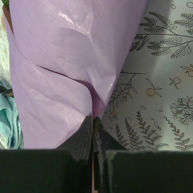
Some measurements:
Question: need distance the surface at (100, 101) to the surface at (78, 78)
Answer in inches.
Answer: ~1.1 inches.

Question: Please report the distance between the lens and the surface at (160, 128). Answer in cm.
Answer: ~17.0 centimetres.

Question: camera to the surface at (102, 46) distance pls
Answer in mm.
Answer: ~132 millimetres.

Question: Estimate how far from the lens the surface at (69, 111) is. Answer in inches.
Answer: ~6.2 inches.

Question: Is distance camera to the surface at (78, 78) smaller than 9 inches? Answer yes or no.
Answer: Yes.

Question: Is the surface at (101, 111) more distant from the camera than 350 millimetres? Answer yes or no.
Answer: No.

